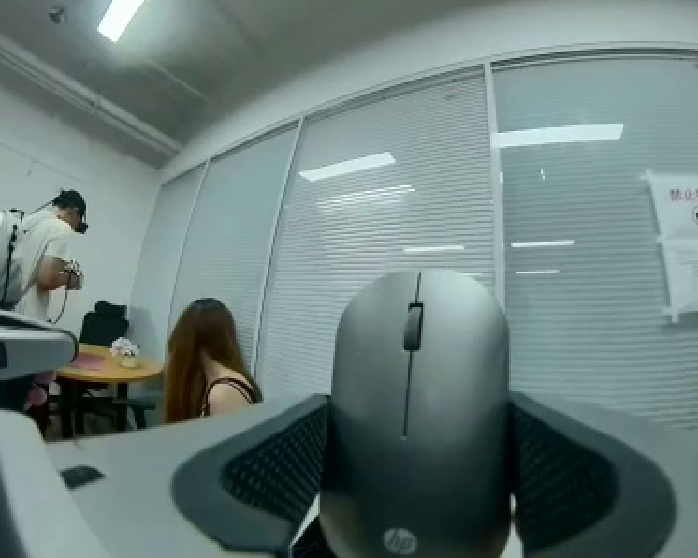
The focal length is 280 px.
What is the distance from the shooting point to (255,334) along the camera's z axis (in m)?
1.37

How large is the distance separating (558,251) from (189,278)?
2096mm

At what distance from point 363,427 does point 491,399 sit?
1.59 inches

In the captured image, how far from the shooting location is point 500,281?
0.78 meters

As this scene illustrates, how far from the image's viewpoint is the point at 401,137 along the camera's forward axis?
111.8cm

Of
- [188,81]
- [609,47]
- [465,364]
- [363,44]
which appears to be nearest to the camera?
[465,364]

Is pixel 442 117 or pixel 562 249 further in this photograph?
pixel 442 117

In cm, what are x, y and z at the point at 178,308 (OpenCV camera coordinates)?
(-120.1, 21.1, 192.3)

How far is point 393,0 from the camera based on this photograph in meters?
1.37

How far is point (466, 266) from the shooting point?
85.9 centimetres

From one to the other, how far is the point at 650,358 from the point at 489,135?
36.72 inches

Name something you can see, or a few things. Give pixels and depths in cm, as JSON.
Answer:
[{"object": "mouse", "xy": [416, 422], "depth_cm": 7.8}]

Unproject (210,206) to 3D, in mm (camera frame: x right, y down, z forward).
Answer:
(-987, -487, 1926)

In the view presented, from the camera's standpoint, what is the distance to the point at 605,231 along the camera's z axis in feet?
2.01

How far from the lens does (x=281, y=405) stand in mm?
87

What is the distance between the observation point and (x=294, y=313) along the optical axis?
1.26m

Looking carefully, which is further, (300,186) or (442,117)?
(300,186)

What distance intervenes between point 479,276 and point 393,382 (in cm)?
85.1
